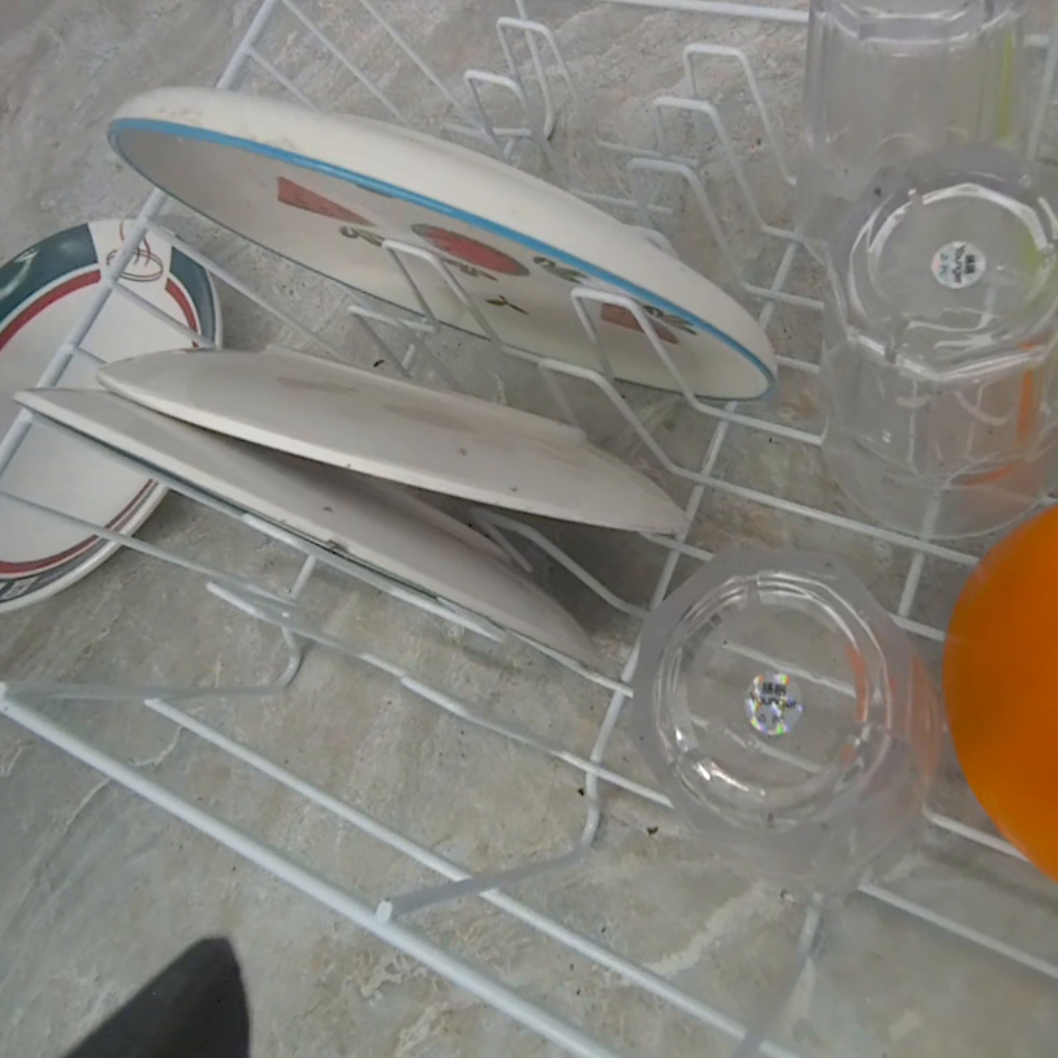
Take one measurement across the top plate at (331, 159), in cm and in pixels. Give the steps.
True span ≈ 16.6 cm
Edge pixels: (120, 110), (773, 355)
Span in the image = √((773 − 120)² + (355 − 110)²) = 697 px
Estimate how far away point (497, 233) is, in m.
0.19
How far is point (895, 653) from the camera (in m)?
0.19
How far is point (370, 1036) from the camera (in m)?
0.30
